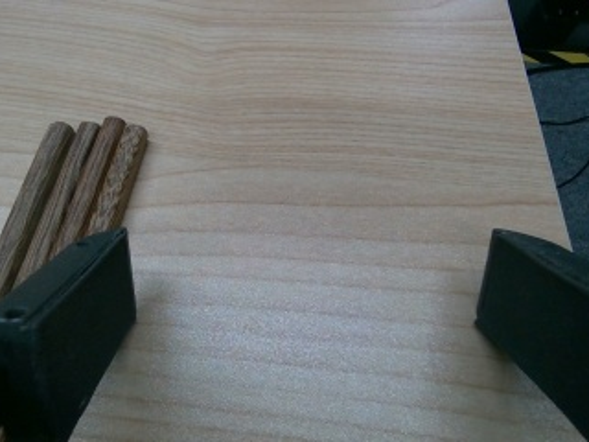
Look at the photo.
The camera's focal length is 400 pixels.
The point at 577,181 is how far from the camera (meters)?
0.91 m
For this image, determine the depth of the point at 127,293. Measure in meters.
0.08 m
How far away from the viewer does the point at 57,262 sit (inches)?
3 in
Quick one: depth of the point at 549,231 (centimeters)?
12 cm
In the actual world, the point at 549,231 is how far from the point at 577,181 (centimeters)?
97 cm
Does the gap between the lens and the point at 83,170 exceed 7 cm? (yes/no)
yes
